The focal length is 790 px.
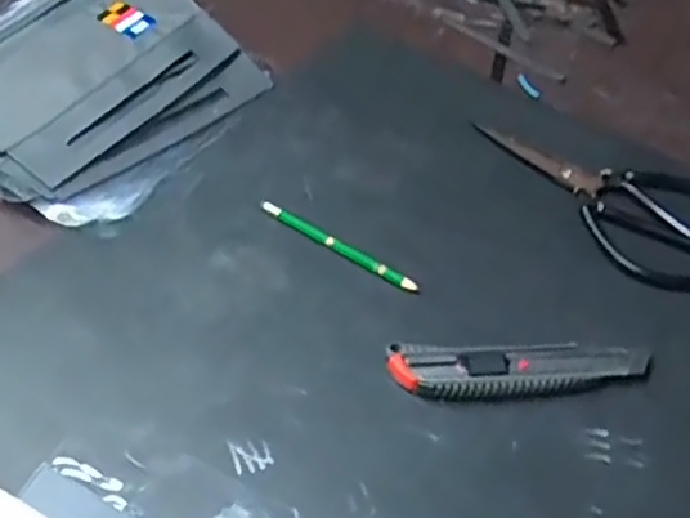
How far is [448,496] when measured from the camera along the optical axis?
17.72 inches

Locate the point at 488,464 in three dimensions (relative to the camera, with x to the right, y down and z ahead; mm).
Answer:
(84, 121, 464)

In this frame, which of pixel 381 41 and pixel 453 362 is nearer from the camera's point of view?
pixel 453 362

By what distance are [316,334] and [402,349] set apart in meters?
0.062

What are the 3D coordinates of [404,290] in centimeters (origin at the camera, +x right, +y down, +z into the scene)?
(4.2, 2.2, 54.7)

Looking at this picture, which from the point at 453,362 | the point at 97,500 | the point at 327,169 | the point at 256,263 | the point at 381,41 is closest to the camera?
the point at 97,500

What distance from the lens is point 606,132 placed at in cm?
67.4

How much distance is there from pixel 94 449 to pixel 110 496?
3.5 centimetres

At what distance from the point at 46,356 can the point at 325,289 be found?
0.619 feet

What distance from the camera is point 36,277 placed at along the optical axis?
0.552 metres

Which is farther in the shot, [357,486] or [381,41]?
[381,41]

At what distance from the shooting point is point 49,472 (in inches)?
17.89

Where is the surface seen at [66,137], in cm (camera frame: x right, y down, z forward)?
(-22.0, -9.6, 61.8)

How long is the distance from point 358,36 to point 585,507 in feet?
1.570

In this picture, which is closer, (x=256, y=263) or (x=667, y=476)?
(x=667, y=476)

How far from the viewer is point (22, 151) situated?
598mm

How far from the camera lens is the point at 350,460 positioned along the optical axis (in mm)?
464

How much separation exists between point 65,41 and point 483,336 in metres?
0.440

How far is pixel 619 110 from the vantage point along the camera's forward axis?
2.291ft

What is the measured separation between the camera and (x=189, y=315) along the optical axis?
53.8cm

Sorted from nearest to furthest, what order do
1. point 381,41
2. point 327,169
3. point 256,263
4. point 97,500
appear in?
point 97,500 → point 256,263 → point 327,169 → point 381,41

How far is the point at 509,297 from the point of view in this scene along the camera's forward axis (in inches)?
21.24

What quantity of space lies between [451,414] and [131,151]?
340mm
